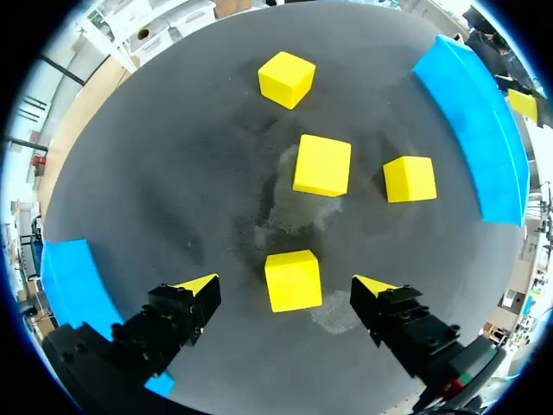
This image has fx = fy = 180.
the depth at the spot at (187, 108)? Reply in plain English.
Its depth is about 0.124 meters.
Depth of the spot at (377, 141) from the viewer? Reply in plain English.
About 0.129 meters from the camera.
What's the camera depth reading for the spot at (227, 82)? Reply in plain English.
The depth is 0.125 meters.
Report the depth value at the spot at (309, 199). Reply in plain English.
Approximately 0.127 meters.
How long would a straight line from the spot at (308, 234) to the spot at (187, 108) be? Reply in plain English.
0.147 meters
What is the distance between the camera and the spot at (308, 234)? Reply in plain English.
Somewhere near 0.127 meters.
